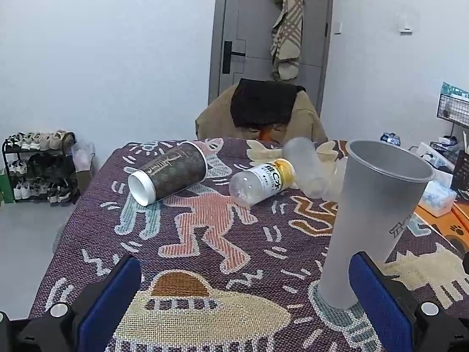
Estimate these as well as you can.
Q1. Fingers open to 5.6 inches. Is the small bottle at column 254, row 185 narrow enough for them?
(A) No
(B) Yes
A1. (B) Yes

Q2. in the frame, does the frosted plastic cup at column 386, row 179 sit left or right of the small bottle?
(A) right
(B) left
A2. (A) right

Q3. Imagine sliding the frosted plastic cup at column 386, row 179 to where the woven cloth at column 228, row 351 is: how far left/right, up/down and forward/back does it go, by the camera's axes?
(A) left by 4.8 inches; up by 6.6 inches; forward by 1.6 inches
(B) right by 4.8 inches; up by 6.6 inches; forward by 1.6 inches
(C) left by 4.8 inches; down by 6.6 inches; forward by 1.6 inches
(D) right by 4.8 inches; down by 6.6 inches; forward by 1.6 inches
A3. (C) left by 4.8 inches; down by 6.6 inches; forward by 1.6 inches

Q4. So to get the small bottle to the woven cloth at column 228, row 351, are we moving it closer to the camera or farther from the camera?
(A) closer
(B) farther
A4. (A) closer

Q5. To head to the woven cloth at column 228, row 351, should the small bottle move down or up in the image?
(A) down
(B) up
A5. (A) down

